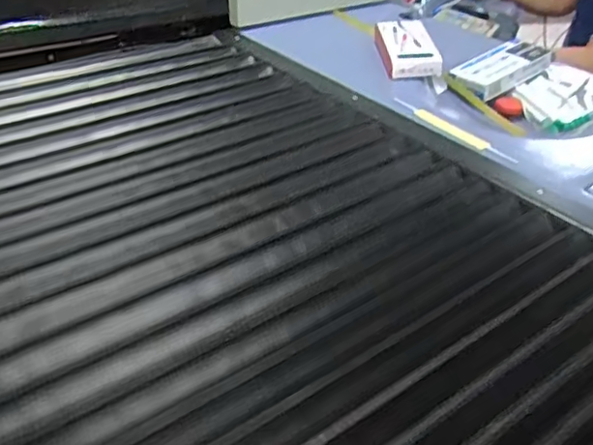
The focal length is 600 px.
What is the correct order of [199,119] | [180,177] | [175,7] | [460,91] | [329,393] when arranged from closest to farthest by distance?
[329,393], [180,177], [199,119], [460,91], [175,7]

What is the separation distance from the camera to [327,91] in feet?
2.561

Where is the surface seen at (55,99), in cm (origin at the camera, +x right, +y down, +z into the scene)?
(-30.7, -15.7, 76.8)

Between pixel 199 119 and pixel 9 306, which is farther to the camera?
pixel 199 119

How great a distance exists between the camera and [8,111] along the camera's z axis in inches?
28.65

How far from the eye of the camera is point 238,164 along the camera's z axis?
63.9 centimetres

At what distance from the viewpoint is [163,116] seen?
0.746 m

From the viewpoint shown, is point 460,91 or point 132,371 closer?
point 132,371

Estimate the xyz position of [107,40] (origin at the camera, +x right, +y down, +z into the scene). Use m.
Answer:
(-0.277, -0.268, 0.884)

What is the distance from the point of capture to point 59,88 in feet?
2.589

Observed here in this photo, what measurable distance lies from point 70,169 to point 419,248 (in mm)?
378

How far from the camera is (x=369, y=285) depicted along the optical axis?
1.617ft

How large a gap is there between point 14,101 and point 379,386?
1.939 feet

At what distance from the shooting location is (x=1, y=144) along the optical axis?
2.216 ft

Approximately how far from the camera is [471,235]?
0.544 m

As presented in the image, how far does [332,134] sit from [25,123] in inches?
14.38

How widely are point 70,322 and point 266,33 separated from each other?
629 millimetres

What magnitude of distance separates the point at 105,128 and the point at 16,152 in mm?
105

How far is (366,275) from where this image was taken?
498mm

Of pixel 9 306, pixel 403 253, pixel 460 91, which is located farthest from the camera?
pixel 460 91

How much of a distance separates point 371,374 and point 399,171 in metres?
0.271

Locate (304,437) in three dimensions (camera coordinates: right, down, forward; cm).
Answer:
(0.5, 14.0, 39.1)

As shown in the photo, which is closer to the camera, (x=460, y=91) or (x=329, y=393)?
(x=329, y=393)
